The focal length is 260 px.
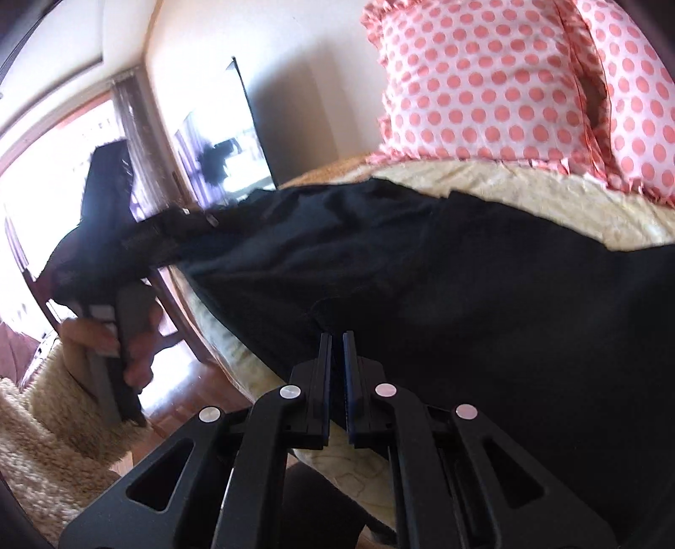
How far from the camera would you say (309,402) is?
0.249 ft

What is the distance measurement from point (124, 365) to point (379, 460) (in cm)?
17.9

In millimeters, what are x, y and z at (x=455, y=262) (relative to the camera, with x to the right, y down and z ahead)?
(79, -8, 162)

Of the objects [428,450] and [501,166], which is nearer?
[428,450]

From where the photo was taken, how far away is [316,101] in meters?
0.733

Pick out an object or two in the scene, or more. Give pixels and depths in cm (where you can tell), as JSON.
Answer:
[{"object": "dark screen", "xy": [248, 139]}, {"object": "pants", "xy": [485, 286], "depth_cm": 13.8}, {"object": "fluffy rug", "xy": [50, 421]}]

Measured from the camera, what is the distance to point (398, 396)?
74 mm

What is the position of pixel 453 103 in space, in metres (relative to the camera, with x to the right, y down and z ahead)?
(0.207, -0.305, 0.358)

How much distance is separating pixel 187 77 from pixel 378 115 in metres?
1.913

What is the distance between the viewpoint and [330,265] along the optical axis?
211mm

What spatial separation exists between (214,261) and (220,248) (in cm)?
1.8

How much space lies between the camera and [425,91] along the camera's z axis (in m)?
0.387

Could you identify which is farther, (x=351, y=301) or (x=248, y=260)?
(x=248, y=260)

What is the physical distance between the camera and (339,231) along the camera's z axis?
10.13 inches

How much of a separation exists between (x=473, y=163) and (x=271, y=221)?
34.2 cm

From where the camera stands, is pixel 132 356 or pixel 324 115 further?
pixel 324 115

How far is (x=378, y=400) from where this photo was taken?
0.241 feet

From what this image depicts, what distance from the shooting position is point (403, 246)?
0.670 ft
